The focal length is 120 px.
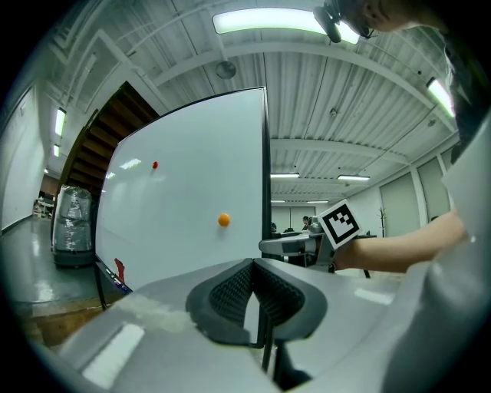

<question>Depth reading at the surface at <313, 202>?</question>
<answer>434.5 centimetres.</answer>
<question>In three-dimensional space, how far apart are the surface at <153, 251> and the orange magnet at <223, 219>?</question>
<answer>27.6 centimetres.</answer>
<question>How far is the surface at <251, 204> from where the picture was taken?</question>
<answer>26.8 centimetres.</answer>
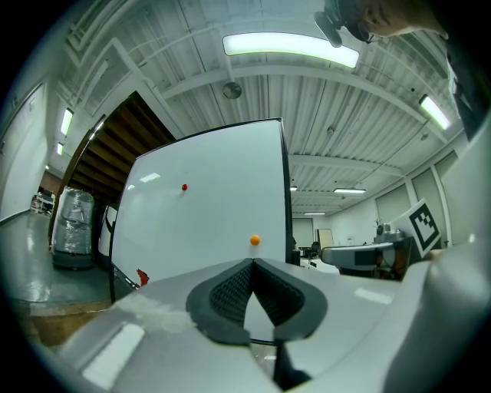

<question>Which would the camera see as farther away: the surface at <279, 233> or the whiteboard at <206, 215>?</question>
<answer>The whiteboard at <206, 215>.</answer>
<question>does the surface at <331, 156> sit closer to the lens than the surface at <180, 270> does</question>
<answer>No.</answer>
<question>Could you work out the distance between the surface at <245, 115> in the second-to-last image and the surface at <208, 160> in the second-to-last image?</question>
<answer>20.3 centimetres.</answer>
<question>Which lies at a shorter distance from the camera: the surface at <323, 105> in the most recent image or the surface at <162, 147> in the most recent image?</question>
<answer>The surface at <162, 147> in the most recent image.</answer>
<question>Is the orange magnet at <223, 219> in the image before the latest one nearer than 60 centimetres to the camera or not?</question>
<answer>Yes.</answer>
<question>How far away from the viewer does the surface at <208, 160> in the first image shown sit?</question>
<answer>32.5 centimetres.</answer>
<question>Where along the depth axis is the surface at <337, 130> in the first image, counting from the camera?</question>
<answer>170.2 centimetres.</answer>
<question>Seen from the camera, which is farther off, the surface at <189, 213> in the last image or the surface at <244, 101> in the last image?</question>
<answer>The surface at <244, 101> in the last image.</answer>
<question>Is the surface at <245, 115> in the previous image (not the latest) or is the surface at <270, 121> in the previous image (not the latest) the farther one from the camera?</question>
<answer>The surface at <270, 121> in the previous image (not the latest).</answer>
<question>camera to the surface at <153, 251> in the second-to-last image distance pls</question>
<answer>29.2 centimetres.</answer>
